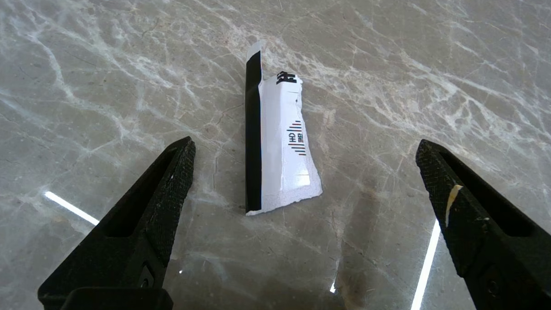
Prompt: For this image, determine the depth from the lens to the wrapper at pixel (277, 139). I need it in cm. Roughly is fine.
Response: approx. 12 centimetres

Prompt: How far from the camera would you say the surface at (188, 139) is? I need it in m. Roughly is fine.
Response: approx. 0.11 metres

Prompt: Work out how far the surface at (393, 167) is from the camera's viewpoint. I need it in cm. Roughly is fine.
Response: approx. 13 centimetres

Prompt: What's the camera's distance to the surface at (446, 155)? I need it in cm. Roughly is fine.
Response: approx. 10 centimetres

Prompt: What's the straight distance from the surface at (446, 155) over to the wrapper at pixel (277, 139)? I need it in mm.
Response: approx. 62 millimetres

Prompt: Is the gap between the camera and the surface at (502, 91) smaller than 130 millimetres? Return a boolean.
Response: false

